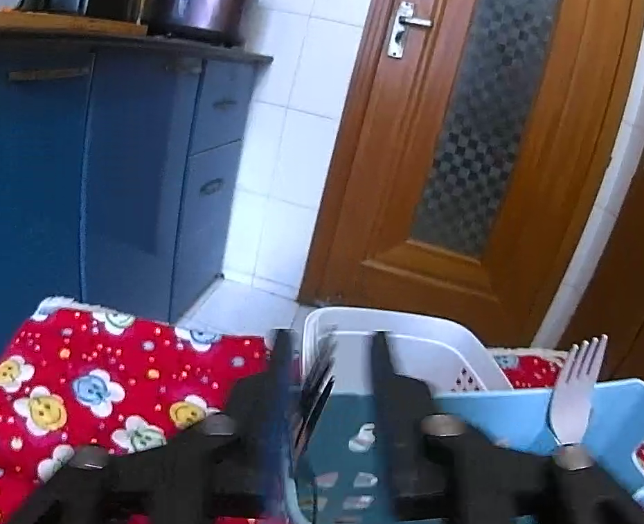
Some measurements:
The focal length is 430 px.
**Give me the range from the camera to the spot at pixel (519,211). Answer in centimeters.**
126.7 cm

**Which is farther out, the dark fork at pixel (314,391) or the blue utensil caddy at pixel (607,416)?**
the blue utensil caddy

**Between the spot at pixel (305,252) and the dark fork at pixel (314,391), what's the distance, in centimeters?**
135.0 cm

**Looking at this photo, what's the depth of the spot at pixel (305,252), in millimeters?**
1464 mm

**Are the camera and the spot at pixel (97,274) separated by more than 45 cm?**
yes

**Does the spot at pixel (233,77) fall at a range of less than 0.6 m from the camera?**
no

